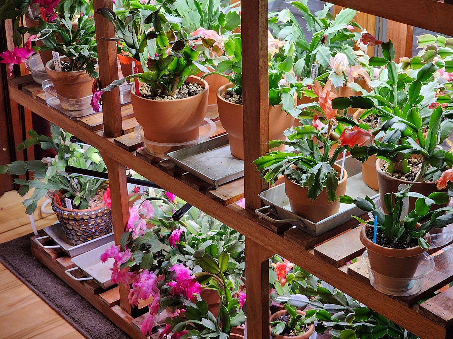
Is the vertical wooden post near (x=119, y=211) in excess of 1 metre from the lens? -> Yes
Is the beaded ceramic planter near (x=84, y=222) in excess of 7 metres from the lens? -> No
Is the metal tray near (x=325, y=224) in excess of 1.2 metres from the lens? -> Yes
